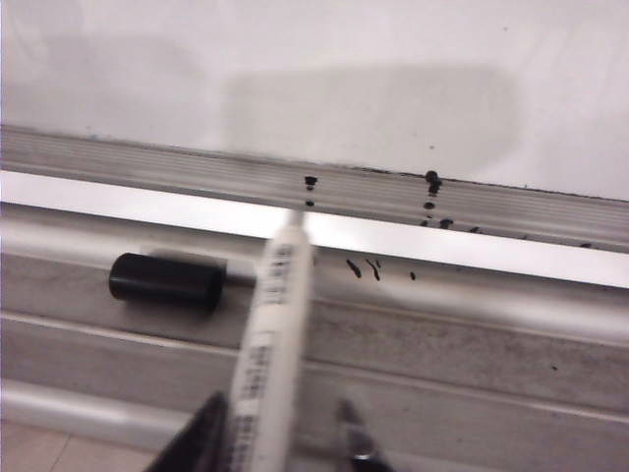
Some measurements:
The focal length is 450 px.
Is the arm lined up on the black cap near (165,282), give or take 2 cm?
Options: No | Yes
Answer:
No
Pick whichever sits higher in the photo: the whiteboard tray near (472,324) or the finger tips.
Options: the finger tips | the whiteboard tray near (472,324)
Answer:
the whiteboard tray near (472,324)
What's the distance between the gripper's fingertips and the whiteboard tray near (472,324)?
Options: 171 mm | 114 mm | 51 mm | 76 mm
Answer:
76 mm
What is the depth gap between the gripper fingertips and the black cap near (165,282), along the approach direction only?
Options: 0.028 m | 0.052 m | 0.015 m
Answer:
0.052 m
